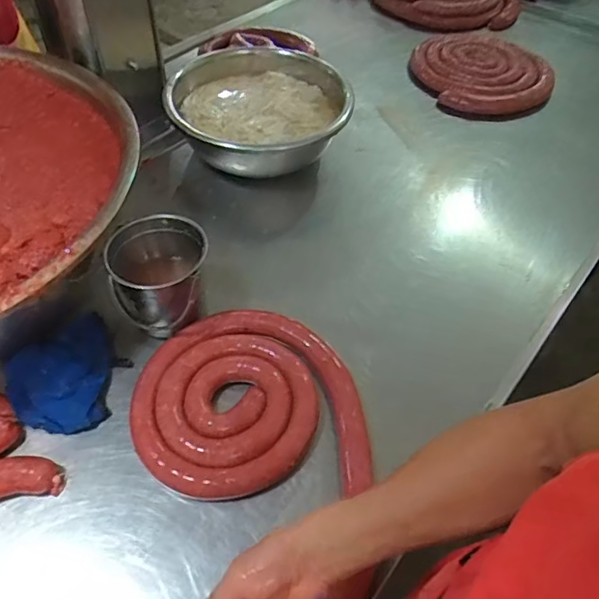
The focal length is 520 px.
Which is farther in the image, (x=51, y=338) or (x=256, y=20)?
(x=256, y=20)

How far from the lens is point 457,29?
1.438 metres

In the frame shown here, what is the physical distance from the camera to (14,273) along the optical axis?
2.051 feet

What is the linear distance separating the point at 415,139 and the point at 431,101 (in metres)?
0.158

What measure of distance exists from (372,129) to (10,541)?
93.3cm

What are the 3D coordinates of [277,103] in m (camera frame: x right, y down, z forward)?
(-0.042, -0.380, 1.008)

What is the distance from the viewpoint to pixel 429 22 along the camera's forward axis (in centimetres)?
140.7

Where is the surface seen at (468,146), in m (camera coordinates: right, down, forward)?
(0.354, -0.319, 1.085)

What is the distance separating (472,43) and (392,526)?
1299mm

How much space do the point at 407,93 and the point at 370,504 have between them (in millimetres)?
996

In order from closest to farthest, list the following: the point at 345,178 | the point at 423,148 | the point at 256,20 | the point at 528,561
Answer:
the point at 528,561 < the point at 345,178 < the point at 423,148 < the point at 256,20

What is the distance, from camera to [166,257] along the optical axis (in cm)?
76.1

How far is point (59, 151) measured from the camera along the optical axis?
0.769 m

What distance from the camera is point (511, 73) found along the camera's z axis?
48.05 inches

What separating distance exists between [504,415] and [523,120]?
92.8cm

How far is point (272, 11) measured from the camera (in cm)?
139.8

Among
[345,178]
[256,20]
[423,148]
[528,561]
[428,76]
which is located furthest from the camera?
[256,20]

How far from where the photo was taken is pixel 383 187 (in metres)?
0.970

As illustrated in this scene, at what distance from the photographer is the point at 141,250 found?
0.724 metres

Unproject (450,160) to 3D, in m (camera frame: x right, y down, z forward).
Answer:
(0.306, -0.282, 1.053)

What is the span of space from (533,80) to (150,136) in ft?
2.869

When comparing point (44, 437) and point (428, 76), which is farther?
point (428, 76)

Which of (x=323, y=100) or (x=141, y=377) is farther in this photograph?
(x=323, y=100)
